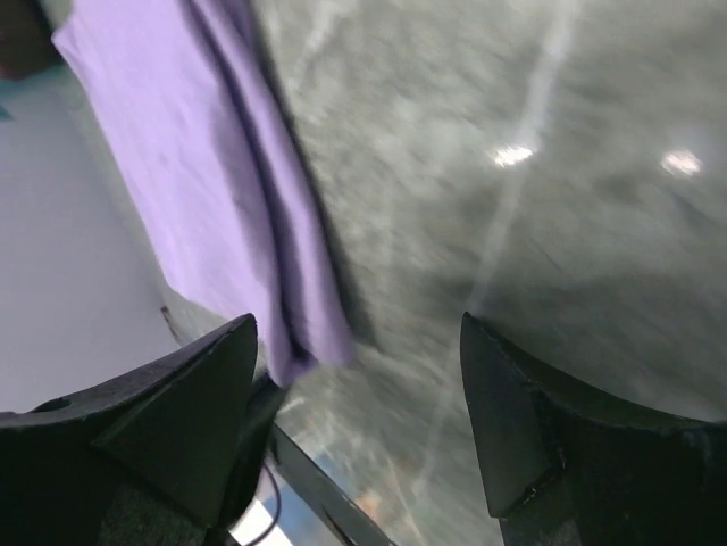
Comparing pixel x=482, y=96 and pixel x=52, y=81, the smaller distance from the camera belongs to pixel x=482, y=96.
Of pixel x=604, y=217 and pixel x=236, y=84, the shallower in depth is pixel x=604, y=217.
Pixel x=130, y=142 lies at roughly 28.4 cm from the camera.
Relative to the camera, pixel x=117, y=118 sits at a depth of 28.3 cm.
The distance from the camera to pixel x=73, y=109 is 58.5 cm.
